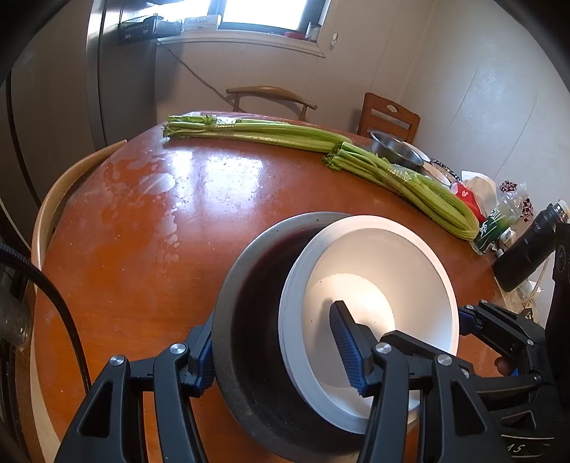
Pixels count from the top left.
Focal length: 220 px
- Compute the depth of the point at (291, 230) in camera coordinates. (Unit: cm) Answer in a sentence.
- The point at (291, 230) sits about 11.2 cm away.
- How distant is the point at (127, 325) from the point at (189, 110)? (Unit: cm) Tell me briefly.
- Roughly 126.6 cm in a straight line.
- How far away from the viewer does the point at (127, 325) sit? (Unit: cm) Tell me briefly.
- 16.2 cm.
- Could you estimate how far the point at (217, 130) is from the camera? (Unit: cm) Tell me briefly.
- About 38.8 cm.
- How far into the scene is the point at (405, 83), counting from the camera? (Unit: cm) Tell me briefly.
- Somewhere near 98.8 cm.
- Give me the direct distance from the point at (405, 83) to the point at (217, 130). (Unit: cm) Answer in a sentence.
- I'd say 144.1 cm.
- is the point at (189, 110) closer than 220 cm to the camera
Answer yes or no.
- Yes.
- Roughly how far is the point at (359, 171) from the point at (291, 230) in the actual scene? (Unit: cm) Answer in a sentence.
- That's roughly 38.4 cm.
